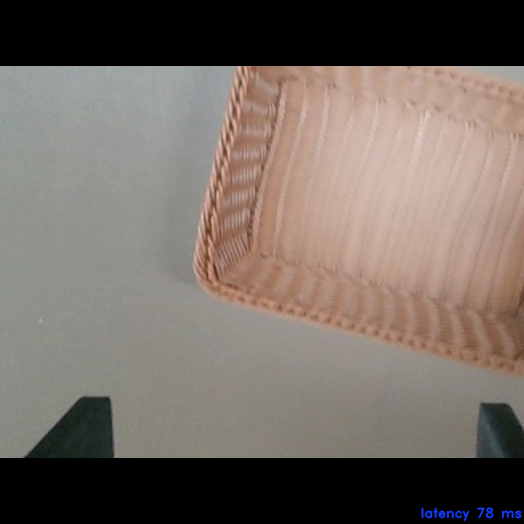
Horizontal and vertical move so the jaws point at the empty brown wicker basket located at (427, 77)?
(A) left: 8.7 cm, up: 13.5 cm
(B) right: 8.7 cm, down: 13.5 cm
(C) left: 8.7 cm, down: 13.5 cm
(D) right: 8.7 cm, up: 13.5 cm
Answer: D
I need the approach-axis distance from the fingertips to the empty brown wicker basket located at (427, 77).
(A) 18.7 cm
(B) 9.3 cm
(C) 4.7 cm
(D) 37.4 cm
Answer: D
